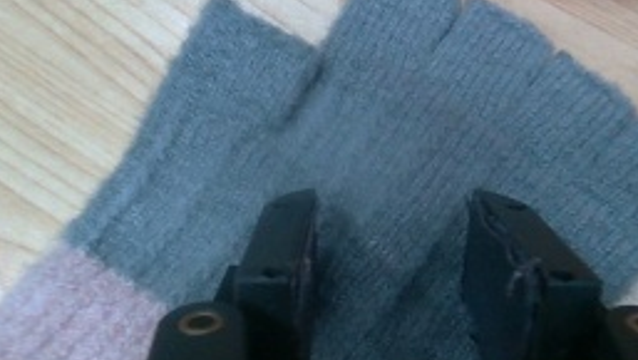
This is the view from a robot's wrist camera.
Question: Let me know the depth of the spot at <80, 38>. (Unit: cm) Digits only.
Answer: 14.6

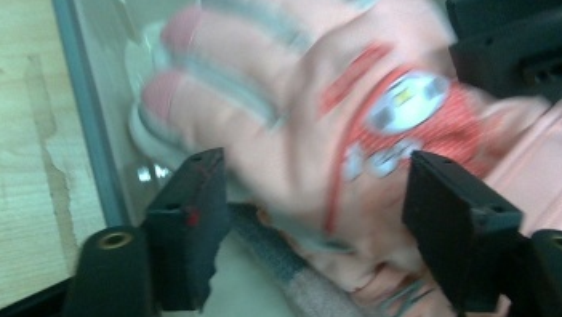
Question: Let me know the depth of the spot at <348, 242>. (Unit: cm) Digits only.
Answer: 10.2

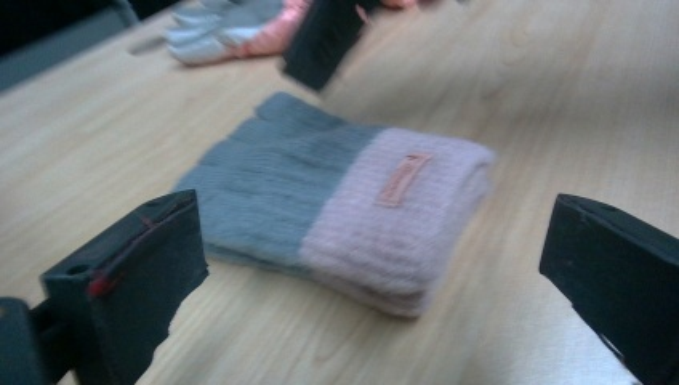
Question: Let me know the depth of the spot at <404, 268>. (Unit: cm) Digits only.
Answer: 13.0

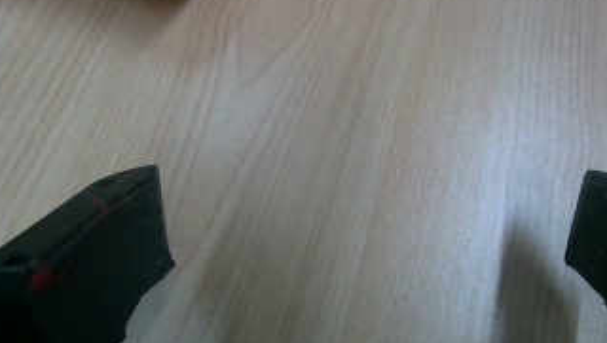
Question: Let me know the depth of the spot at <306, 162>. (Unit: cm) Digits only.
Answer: 11.7

